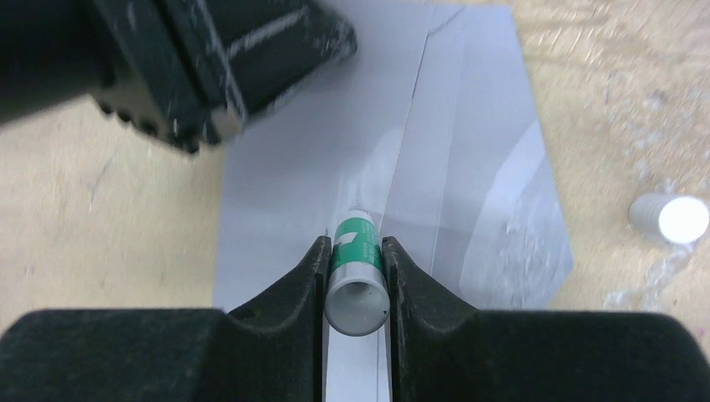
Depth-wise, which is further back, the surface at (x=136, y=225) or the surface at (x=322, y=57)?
The surface at (x=136, y=225)
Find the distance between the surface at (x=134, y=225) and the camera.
193 millimetres
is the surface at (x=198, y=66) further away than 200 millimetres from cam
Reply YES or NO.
NO
